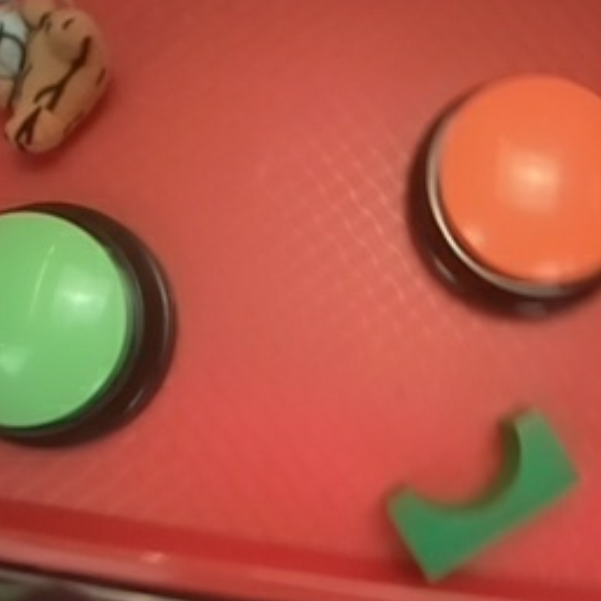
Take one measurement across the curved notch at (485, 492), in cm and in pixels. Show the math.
Physical size ≈ 6.6 cm
Edge pixels: (405, 545), (561, 443)
Size in the image = √((561 − 405)² + (545 − 443)²) = 186 px
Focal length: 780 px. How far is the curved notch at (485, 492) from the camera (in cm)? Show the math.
Depth = focal length × physical size / size in the image = 780 × 6.6 / 186 = 27.7 cm
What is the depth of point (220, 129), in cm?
28.4
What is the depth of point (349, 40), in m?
0.291
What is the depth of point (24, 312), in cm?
24.3
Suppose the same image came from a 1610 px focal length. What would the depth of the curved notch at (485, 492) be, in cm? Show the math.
Depth = focal length × physical size / size in the image = 1610 × 6.6 / 186 = 57.1 cm
